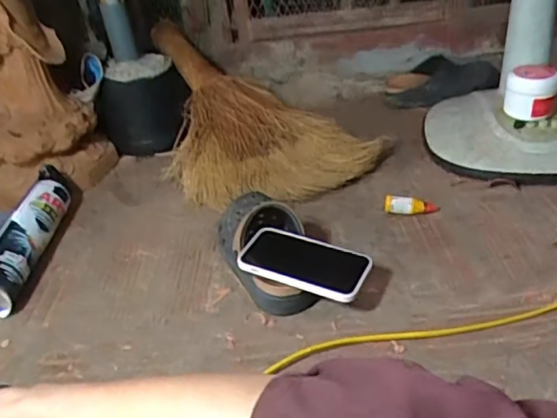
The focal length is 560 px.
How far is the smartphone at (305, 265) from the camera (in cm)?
65.2
